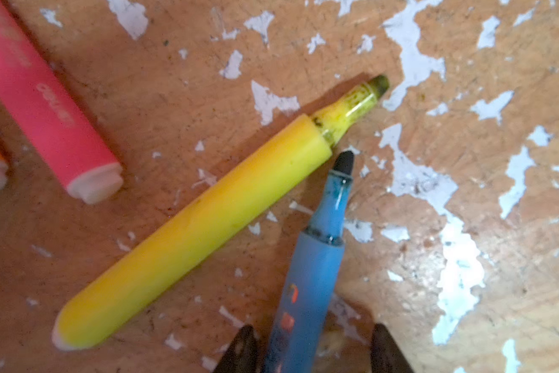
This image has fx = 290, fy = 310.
Question: In a frame centered on the yellow pen at (291, 155) with image x pointing right, is the x coordinate of the stubby translucent cap at (98, 182) positive or negative? Return JSON.
Answer: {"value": "negative"}

Question: If the image were flipped so that up becomes down, which side of the blue pen at (319, 246) would the pink pen at (13, 68) be on, right or left? Return JSON.
Answer: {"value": "left"}

Question: If the yellow pen at (291, 155) and the stubby translucent cap at (98, 182) were packed in a box in reverse order from how the photo shows them, which side would the yellow pen at (291, 155) be on, right or left? Return JSON.
Answer: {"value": "left"}

Question: Trimming the image from the top edge downward, which of the pink pen at (13, 68) or the yellow pen at (291, 155) stays visible longer? Return JSON.
Answer: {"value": "the yellow pen"}

Question: Which side of the frame, left or right, would you cut away to lose the blue pen at (319, 246) while keeping the pink pen at (13, 68)? Return JSON.
Answer: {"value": "right"}

